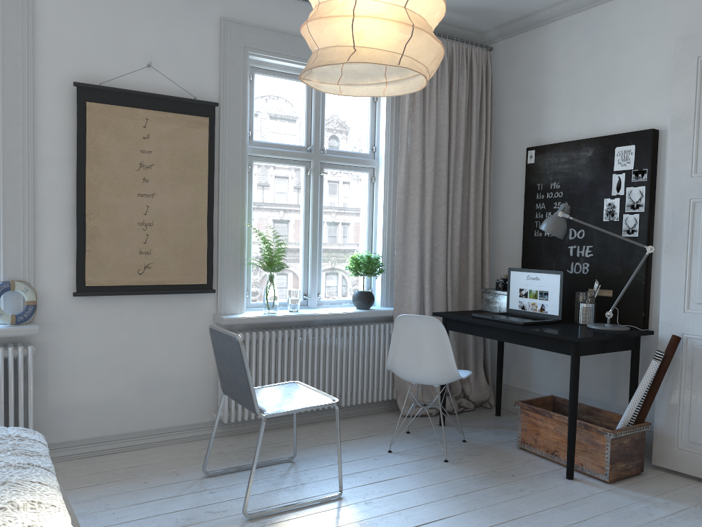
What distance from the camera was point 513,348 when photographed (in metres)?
4.49

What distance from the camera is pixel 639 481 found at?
10.5ft

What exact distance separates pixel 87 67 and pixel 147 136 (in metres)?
0.46

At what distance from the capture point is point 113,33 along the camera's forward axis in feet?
10.9

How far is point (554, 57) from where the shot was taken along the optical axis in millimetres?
4147

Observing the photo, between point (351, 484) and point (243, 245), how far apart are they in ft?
5.18

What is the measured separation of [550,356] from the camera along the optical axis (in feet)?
13.8

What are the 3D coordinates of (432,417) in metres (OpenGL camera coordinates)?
(0.57, -1.00, -4.26)

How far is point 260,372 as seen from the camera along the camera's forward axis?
3.75 m

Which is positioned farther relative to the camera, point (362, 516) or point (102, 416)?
point (102, 416)

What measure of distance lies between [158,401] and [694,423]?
297cm

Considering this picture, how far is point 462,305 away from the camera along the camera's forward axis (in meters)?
4.49

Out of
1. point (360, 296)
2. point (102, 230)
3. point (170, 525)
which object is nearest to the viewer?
point (170, 525)

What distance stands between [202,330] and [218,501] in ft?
3.83

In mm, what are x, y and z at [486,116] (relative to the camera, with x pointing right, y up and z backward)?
(1003, 1167, -4502)

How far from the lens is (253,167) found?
12.9 feet

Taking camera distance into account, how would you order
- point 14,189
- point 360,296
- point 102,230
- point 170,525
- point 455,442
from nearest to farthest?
1. point 170,525
2. point 14,189
3. point 102,230
4. point 455,442
5. point 360,296

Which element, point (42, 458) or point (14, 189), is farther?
point (14, 189)

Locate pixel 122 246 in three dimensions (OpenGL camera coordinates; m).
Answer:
(-1.27, 0.16, -3.38)

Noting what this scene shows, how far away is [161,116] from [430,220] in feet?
6.13

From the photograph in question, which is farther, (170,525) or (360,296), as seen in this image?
(360,296)

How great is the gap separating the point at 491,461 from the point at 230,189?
7.25 ft

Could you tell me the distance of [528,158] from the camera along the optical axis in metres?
4.28
